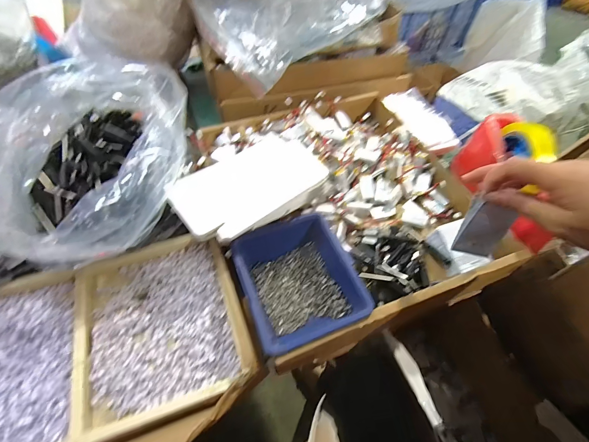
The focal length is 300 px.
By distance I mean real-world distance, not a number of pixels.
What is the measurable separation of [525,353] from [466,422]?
0.857 ft

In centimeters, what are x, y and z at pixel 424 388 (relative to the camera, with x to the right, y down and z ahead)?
(28.9, 37.4, 66.9)

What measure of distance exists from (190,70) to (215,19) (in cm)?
32.2

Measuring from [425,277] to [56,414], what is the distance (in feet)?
1.382

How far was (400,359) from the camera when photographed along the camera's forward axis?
0.700m

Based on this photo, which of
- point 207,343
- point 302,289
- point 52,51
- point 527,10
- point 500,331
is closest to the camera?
point 207,343

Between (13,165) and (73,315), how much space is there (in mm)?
168

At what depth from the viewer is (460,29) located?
1435 mm

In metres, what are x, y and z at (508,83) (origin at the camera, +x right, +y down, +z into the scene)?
(0.746, -0.480, 1.048)

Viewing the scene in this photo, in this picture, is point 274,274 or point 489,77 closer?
point 274,274

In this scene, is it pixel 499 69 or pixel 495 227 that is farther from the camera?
pixel 499 69

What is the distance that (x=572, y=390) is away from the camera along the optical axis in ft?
2.266

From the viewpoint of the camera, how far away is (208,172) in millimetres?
385

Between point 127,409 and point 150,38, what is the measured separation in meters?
0.553

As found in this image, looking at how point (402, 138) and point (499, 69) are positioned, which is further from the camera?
point (499, 69)

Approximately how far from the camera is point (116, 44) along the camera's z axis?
513 millimetres

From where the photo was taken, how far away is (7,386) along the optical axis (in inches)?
11.45

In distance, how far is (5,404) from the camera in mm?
280

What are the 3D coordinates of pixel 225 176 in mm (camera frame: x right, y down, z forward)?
(-87, -56, 381)

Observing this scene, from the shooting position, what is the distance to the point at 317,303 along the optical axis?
360 millimetres

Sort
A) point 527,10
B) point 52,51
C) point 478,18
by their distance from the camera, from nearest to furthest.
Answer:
1. point 52,51
2. point 527,10
3. point 478,18

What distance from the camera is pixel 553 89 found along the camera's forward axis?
3.314 feet

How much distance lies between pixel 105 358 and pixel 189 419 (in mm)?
115
